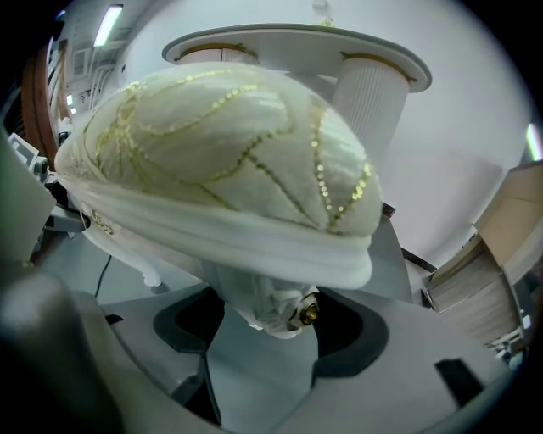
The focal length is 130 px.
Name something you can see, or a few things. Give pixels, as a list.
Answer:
- white dressing table (297, 42)

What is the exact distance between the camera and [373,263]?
20.01 inches

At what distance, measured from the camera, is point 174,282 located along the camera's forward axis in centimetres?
32.2

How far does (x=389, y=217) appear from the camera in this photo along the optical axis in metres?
0.816
